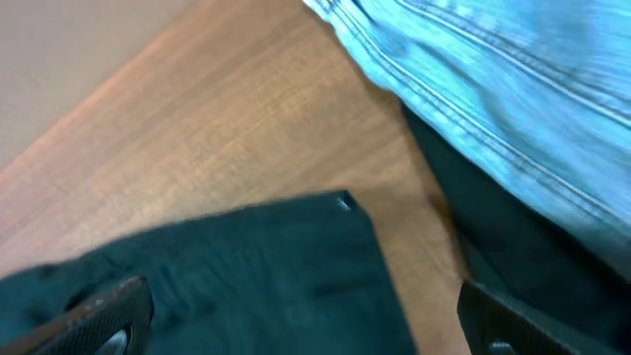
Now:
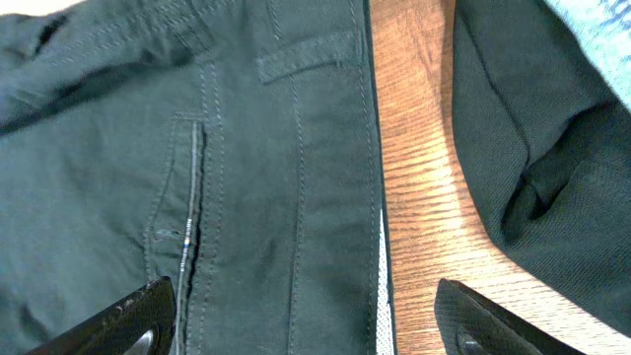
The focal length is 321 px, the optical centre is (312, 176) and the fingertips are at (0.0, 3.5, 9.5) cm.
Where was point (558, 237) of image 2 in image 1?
out of view
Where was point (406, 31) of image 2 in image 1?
[415, 244]
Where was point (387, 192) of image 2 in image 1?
out of view
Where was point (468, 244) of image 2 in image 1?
out of view
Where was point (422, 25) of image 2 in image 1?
[428, 237]
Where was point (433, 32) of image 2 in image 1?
[439, 242]
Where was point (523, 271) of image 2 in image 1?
out of view
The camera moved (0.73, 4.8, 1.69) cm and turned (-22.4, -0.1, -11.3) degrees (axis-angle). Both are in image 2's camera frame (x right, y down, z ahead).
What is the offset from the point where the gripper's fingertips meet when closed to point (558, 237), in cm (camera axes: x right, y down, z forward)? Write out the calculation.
Match in image 1: out of view, so can't triangulate
Estimated depth ≈ 11.2 cm
Right of the camera = (x − centre x) × depth ÷ focal length = (558 − 312) × 11.2 ÷ 321 = 8.6 cm
Down from the camera = (y − centre y) × depth ÷ focal length = (237 − 176) × 11.2 ÷ 321 = 2.1 cm
From the fingertips = (right, down, depth) − fingertips = (8.6, 2.1, 11.2) − (0.0, 3.5, 9.5) = (8.6, -1.4, 1.7) cm
Is that point where the fingertips would close? no
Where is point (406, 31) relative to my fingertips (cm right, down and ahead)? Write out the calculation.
Match in image 1: (415, 244)
Lens distortion: small
Without the rotation = (415, 244) rotated by (22.4, 0.1, 11.3) degrees = (411, 136)
Disparity in y = 136 − 31 = 105 px
Pixels from centre = 136 − 176 = -40 px
Depth = (focal length × move down − pixels from centre × move ahead) ÷ disparity = (321 × 4.8 − (-40) × 1.69) ÷ 105 = (1540.8 − (-67.6)) ÷ 105 = 1608.4 ÷ 105 = 15.3 cm
Right of the camera = (x − centre x) × depth ÷ focal length = (406 − 312) × 15.3 ÷ 321 = 4.5 cm
Down from the camera = (y − centre y) × depth ÷ focal length = (31 − 176) × 15.3 ÷ 321 = -6.9 cm
From the fingertips = (right, down, depth) − fingertips = (4.5, -6.9, 15.3) − (0.0, 3.5, 9.5) = (4.5, -10.4, 5.8) cm
Is that point where the fingertips would close? no
